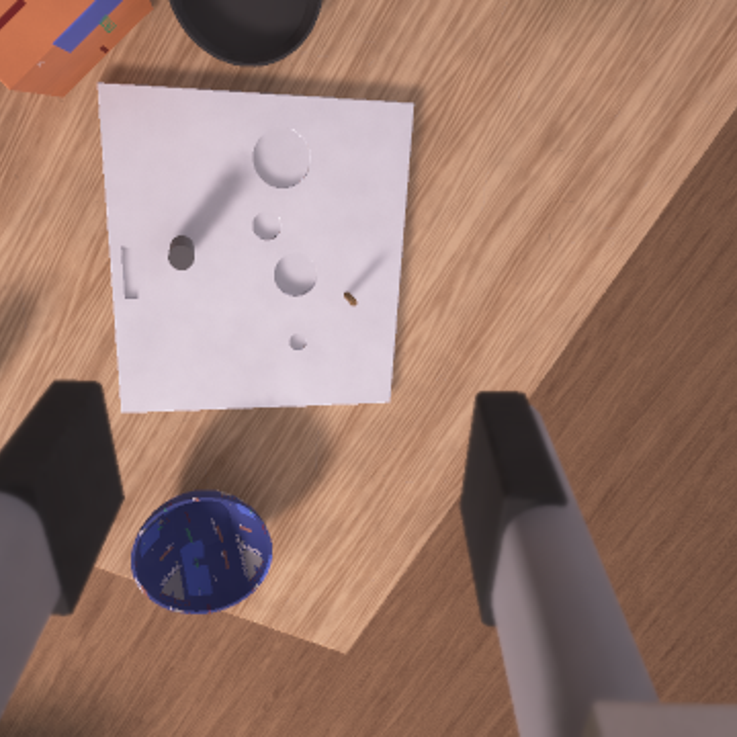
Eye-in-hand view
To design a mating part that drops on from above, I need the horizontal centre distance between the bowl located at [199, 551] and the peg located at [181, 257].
21.5 cm
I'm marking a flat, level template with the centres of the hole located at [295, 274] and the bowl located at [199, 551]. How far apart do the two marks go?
20.8 cm
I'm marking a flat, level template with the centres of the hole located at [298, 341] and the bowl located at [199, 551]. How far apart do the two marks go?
16.4 cm
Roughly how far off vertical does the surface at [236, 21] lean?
90 deg
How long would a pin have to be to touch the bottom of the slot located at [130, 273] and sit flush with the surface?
0.3 cm
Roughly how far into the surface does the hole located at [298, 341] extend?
0.4 cm
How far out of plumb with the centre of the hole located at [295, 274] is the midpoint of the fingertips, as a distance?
6.7 cm
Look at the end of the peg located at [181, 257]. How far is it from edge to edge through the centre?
1.5 cm
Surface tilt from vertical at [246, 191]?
90 deg
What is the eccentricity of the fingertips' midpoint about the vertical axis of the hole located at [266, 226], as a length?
3.2 cm
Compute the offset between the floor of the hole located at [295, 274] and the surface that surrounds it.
0.7 cm
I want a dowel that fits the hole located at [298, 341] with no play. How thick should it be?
1.3 cm
